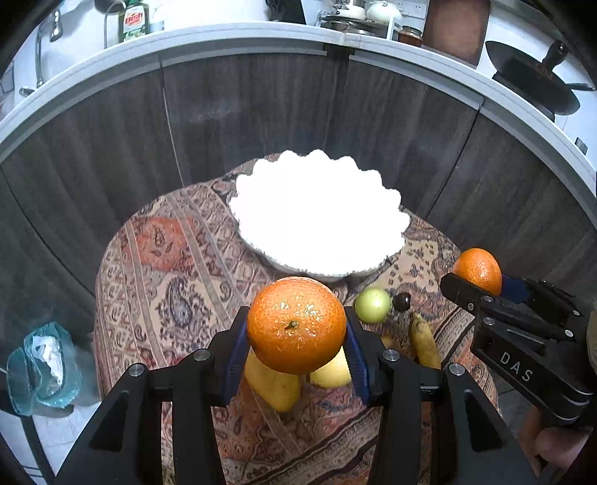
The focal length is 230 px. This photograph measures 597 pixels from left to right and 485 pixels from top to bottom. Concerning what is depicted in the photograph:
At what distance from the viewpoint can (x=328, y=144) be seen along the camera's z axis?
65.8 cm

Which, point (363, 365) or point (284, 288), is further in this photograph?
point (284, 288)

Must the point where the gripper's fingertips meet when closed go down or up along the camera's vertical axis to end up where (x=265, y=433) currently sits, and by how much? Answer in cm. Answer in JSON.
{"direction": "down", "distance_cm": 16.8}

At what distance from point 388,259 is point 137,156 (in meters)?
0.529

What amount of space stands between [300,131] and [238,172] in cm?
23.7

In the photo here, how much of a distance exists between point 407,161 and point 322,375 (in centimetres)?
48.4

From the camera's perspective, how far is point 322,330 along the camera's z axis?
0.289ft

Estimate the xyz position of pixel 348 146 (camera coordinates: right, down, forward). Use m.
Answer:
(0.151, -0.304, 0.593)

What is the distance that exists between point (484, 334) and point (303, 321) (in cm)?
8.7

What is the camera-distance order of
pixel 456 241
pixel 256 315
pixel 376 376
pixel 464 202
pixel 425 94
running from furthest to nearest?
pixel 456 241 → pixel 464 202 → pixel 425 94 → pixel 256 315 → pixel 376 376

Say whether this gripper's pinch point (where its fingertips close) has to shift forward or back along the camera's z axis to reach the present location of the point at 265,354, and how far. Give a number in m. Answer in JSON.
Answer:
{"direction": "back", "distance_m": 0.041}

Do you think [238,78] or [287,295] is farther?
[238,78]

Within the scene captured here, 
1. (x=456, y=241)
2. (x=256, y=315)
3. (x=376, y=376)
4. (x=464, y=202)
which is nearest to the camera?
(x=376, y=376)

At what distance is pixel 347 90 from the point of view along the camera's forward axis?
1.598 feet

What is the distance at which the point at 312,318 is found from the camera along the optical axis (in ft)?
0.294

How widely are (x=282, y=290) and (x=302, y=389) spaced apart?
199 mm

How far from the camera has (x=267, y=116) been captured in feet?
1.608

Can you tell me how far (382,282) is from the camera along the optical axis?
0.340 meters

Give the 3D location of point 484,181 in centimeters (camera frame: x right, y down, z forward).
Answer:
(37.6, -14.3, 32.7)

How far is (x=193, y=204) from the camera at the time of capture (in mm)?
409

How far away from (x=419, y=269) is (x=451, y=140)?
278mm

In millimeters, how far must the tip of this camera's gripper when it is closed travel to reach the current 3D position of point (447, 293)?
111

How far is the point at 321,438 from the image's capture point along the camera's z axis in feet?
0.648

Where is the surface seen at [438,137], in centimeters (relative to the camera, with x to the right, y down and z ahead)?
(29.7, -24.1, 36.7)

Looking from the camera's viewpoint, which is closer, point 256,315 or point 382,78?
point 256,315

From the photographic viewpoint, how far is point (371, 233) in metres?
0.383

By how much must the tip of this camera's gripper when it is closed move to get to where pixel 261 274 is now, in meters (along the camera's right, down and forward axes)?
(-0.050, -0.004, 0.201)
